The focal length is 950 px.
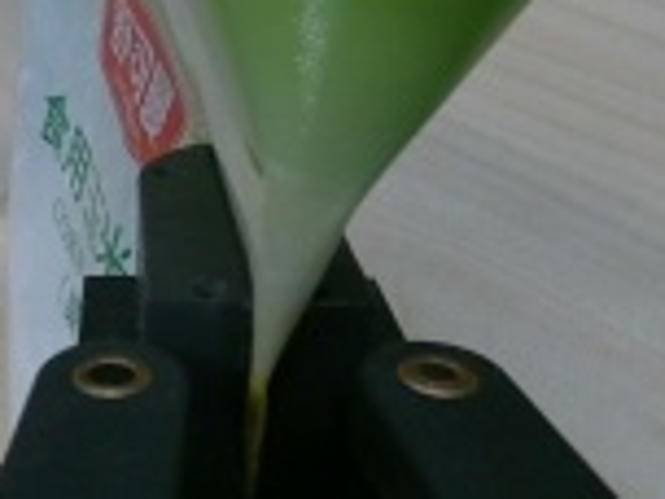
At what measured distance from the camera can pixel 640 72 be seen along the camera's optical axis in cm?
28.7

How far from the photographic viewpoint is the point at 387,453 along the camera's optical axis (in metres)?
0.072

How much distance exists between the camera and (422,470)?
2.62 inches

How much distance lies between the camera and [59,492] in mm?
61

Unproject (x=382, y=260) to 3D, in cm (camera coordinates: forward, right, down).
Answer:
(26.8, 1.2, 0.3)

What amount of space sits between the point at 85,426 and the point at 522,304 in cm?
20.5

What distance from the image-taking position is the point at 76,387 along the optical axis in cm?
7.1

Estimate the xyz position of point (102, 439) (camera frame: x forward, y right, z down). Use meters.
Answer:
(0.066, -0.016, 0.013)

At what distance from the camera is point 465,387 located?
0.077 m

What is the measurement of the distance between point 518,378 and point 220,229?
0.177m

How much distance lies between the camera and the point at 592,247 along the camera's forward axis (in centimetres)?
26.7

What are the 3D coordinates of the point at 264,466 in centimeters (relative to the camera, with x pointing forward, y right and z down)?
(8.5, -0.6, 1.9)

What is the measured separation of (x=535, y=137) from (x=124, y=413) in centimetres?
22.7

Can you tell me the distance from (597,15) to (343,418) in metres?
0.239

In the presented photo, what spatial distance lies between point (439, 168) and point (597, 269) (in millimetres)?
48

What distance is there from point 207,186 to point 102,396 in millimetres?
31

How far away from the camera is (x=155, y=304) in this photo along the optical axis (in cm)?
7.9

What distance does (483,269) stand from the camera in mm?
265
